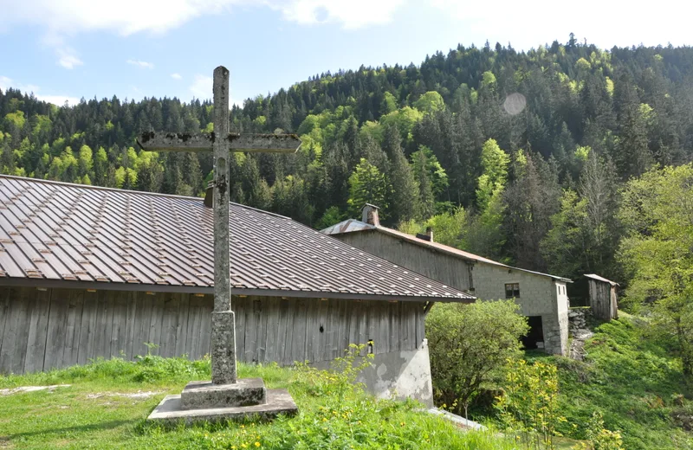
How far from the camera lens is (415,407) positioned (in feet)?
21.1

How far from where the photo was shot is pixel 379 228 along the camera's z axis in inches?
1391

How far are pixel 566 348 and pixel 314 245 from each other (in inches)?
843

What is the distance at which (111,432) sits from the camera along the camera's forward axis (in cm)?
475

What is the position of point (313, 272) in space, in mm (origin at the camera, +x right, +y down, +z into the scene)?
(-901, 1276, 13117)

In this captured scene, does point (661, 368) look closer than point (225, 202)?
No

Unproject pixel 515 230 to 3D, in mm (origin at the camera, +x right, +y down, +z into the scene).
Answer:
(19576, 651, 56094)

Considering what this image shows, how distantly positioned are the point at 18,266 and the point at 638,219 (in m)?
37.2

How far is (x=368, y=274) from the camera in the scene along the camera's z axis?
1441cm

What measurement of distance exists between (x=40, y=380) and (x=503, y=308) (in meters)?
20.3

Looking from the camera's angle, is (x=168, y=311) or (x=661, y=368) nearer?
(x=168, y=311)

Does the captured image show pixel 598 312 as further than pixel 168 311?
Yes

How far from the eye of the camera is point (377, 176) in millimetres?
67562

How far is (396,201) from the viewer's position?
65312 millimetres

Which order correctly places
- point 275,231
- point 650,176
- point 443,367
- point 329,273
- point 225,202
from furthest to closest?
1. point 650,176
2. point 443,367
3. point 275,231
4. point 329,273
5. point 225,202

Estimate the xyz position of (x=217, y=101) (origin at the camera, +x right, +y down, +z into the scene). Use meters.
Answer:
(-1.63, -1.56, 6.14)

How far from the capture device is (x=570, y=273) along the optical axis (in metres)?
44.3

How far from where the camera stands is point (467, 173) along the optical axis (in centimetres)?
7769

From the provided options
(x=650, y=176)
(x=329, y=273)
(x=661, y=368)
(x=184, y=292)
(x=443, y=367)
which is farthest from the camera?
(x=650, y=176)

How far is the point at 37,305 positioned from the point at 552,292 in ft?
92.7

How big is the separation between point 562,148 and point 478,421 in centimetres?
6579

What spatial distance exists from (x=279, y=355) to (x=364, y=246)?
24.5 meters

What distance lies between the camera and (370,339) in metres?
13.4
